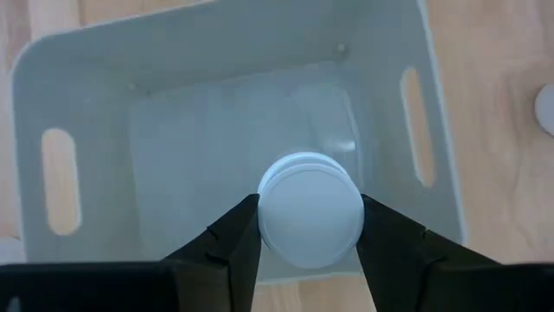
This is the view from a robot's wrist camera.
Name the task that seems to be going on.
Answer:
Moving a round white-topped object into or out of a bin
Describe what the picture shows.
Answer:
A black gripper holds a round white-topped object over an empty grey bin on a light wooden surface, with part of another round white item at the right edge.
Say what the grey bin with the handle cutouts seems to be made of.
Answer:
It seems to be made of plastic.
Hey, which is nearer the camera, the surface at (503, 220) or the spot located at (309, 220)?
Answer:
the spot located at (309, 220)
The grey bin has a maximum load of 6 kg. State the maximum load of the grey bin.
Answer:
6 kg
